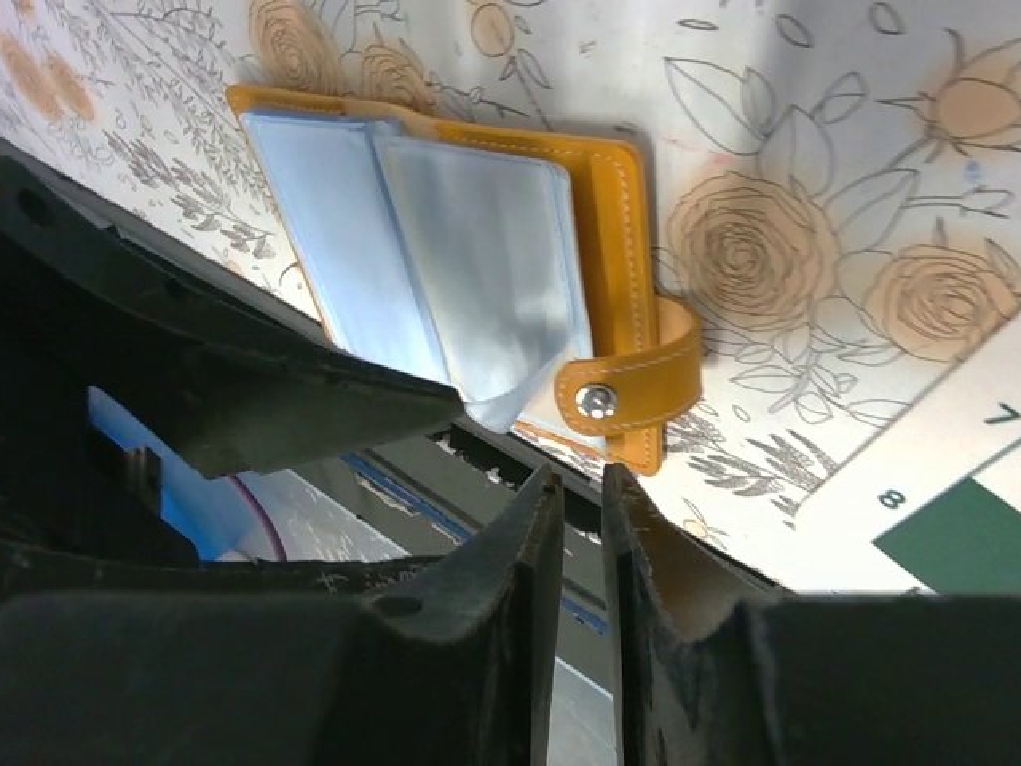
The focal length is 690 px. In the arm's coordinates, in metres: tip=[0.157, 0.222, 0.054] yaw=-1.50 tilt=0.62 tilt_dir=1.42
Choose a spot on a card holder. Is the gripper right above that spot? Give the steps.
Card holder: pixel (614, 386)
Going straight down, the gripper lands at: (639, 412)
Error right in the picture ≈ -0.006 m
Error up in the picture ≈ 0.006 m
Picture right, in the arm's axes = (cos(yaw), sin(yaw)) = (cos(-1.50), sin(-1.50)) = (0.071, -0.997)
Picture up, in the arm's axes = (-sin(yaw), cos(yaw)) = (0.997, 0.071)
Move = error right × picture right + error up × picture up = -0.006 × (0.071, -0.997) + 0.006 × (0.997, 0.071) = (0.006, 0.006) m
New position = tip + move = (0.157, 0.222) + (0.006, 0.006) = (0.163, 0.228) m
Length of the move = √(0.006² + 0.006²) = 0.008 m
Lined up (within 0.02 m)? 0.008 < 0.02, so yes
